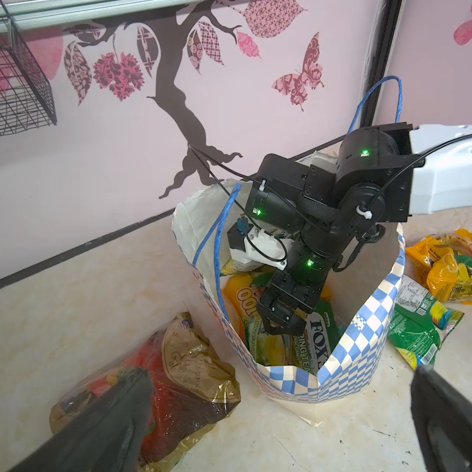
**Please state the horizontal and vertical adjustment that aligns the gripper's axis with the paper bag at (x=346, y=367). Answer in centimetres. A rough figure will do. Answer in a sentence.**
The sideways and vertical offset from the gripper's axis to the paper bag at (x=346, y=367) is 6 centimetres right and 12 centimetres down.

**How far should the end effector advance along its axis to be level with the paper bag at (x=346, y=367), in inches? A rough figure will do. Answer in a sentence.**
To be level with the paper bag at (x=346, y=367), the gripper must still advance 4 inches.

